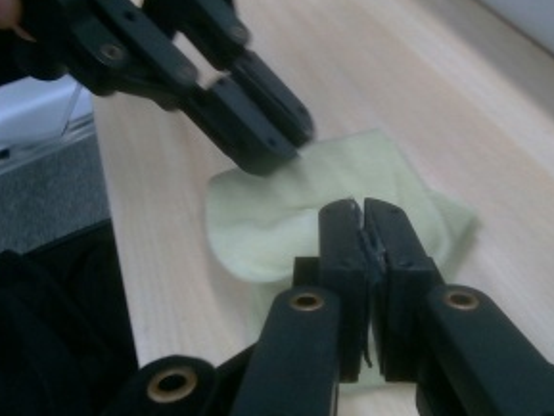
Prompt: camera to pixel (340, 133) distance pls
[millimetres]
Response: Approximately 217 millimetres.

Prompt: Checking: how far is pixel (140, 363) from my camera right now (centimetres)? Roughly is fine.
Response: Approximately 17 centimetres.

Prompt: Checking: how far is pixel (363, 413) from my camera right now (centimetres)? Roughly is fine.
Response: Roughly 14 centimetres.

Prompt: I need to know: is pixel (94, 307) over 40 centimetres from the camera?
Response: No

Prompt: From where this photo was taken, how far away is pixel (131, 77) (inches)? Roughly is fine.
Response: 5 inches or so.

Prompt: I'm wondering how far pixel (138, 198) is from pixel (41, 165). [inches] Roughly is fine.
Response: Estimated: 47 inches.

